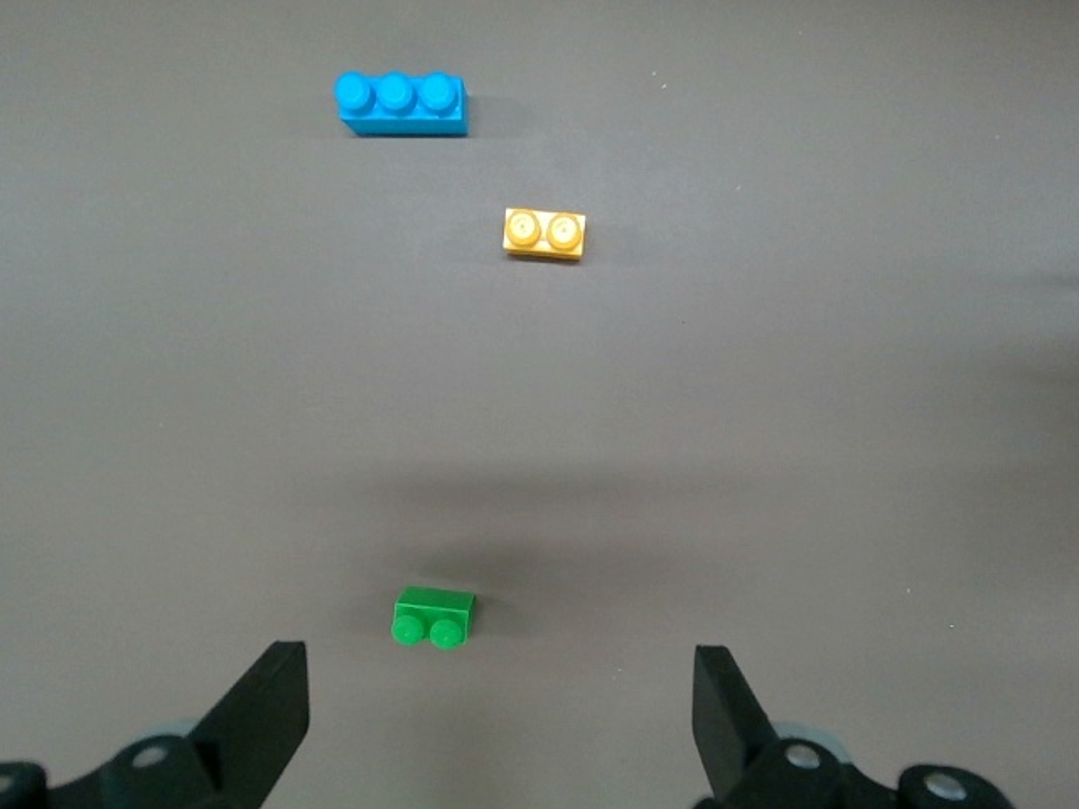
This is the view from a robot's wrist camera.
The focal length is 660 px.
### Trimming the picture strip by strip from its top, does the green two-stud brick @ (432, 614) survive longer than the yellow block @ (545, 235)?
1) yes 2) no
1) yes

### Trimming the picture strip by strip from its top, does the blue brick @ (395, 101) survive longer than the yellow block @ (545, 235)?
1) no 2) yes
1) no

